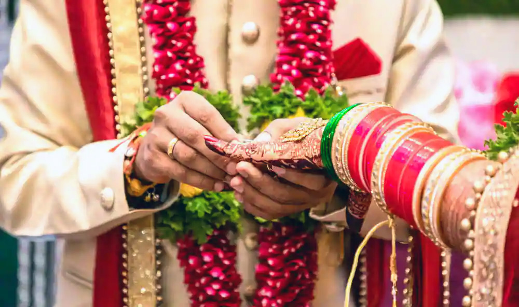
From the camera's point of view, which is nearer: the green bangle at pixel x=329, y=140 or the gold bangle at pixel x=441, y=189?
The gold bangle
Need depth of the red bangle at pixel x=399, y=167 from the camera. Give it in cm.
70.6 centimetres
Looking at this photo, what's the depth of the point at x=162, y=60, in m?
1.062 metres
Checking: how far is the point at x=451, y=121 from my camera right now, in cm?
110.9 centimetres
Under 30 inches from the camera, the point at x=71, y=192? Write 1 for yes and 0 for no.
0
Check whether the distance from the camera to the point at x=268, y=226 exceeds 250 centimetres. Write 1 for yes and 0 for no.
0
